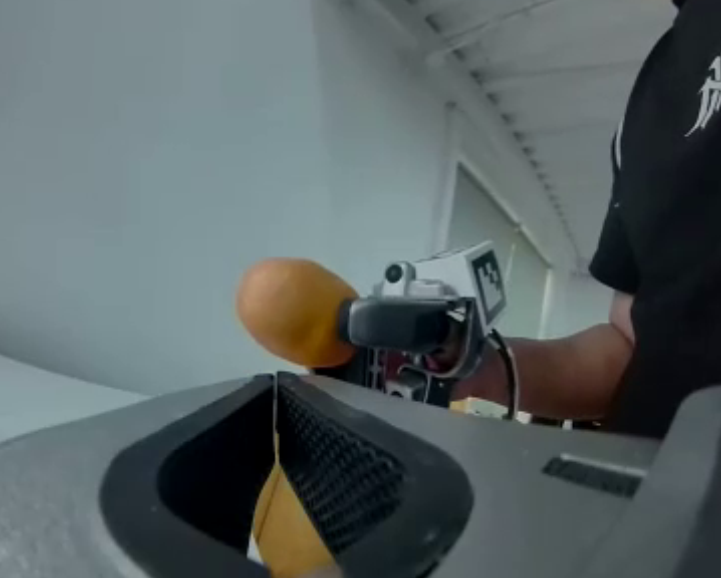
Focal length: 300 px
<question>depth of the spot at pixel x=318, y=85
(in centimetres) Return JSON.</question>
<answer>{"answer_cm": 102.7}</answer>
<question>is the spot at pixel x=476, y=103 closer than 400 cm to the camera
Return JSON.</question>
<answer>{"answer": true}</answer>
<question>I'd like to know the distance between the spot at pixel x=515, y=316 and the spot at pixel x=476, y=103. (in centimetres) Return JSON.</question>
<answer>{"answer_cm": 226.0}</answer>
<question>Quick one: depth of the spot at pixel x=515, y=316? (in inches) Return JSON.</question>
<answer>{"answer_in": 130.1}</answer>
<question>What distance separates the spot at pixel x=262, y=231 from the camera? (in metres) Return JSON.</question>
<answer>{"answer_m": 0.965}</answer>
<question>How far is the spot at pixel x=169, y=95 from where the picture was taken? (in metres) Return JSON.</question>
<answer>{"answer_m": 0.646}</answer>
